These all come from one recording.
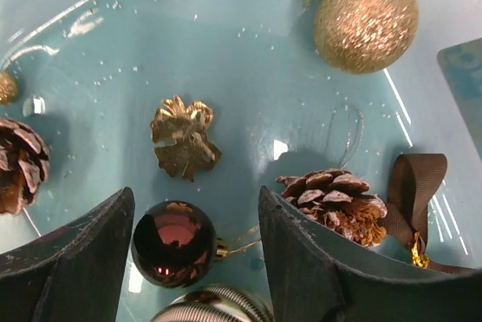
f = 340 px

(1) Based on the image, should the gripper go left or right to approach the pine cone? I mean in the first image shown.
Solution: Left
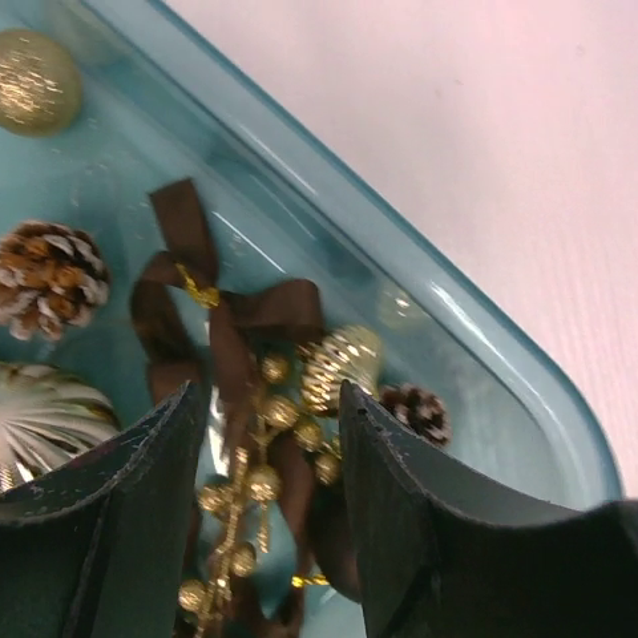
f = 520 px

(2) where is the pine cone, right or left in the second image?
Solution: Left
